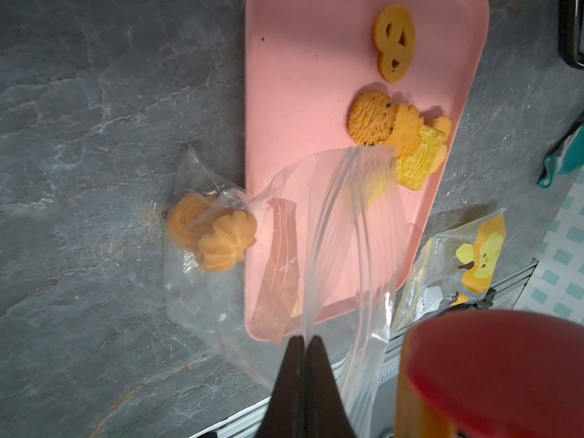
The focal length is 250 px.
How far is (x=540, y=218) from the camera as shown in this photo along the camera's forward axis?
1.641 ft

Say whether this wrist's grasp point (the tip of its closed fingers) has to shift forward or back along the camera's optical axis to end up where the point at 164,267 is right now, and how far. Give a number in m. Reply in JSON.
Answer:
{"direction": "forward", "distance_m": 0.091}

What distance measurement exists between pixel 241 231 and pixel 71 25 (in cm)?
12.3

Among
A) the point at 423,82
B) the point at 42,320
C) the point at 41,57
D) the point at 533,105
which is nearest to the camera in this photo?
the point at 41,57

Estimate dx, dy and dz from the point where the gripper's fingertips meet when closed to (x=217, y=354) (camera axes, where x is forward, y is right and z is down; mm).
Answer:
(153, -78, 77)

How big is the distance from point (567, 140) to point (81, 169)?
64.1 cm

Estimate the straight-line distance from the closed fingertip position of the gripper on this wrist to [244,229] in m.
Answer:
0.083

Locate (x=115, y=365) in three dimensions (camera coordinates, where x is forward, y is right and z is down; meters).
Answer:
(0.205, -0.140, 0.109)

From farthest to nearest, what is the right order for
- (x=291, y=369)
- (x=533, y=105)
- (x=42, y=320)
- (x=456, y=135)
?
(x=533, y=105), (x=456, y=135), (x=42, y=320), (x=291, y=369)

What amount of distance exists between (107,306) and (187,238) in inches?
3.12

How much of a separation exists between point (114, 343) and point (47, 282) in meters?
0.066

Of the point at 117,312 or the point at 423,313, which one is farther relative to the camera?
the point at 423,313

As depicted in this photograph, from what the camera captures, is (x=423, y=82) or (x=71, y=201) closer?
(x=71, y=201)

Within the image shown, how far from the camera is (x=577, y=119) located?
0.388 m

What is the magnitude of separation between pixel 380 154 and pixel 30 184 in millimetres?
230

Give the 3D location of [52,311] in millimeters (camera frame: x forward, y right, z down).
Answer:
(168, -155, 56)

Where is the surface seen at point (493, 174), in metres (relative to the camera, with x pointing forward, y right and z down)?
(0.340, 0.293, -0.061)

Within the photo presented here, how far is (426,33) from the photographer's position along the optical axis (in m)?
0.194

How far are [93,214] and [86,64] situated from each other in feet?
0.255

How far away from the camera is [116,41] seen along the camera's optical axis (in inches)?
4.95

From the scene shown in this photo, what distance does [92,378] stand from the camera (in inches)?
7.90

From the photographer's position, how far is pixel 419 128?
0.211 meters

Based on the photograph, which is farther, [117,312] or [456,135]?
[456,135]

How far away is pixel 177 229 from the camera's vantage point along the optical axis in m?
0.163

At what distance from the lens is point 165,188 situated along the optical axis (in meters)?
0.165

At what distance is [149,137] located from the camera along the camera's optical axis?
0.489 feet

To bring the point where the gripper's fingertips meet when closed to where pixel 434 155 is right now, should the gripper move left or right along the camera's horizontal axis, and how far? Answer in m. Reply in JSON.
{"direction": "right", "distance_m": 0.132}
